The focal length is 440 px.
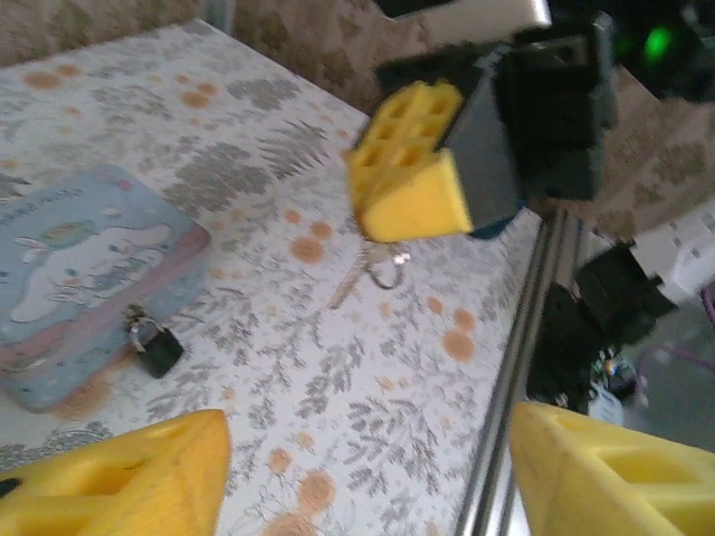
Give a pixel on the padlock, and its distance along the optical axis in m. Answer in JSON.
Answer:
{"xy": [162, 350], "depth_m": 0.351}

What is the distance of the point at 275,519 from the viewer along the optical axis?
0.322 metres

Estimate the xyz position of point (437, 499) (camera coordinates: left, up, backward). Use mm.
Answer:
(-65, -198, -370)

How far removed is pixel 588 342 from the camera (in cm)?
47.8

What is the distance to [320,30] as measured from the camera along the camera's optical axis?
0.765m

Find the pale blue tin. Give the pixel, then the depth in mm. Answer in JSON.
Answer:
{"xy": [78, 268], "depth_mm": 319}

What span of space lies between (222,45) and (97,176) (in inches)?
19.06

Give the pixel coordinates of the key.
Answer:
[369, 271]

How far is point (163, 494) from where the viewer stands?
6.6 cm

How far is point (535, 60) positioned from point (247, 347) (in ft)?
1.088

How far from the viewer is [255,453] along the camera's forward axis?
0.347 metres

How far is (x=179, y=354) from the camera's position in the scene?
365 mm

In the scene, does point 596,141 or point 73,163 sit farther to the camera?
point 73,163

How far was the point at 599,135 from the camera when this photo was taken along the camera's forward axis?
16.8cm

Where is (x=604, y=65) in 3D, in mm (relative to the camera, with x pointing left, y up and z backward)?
(-89, 74, -158)

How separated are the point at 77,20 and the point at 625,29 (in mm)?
696

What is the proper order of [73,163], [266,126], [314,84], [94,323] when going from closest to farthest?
[94,323]
[73,163]
[266,126]
[314,84]

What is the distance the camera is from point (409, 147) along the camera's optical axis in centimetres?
15.9

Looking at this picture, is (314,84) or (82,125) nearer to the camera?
(82,125)

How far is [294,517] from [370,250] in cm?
25.3
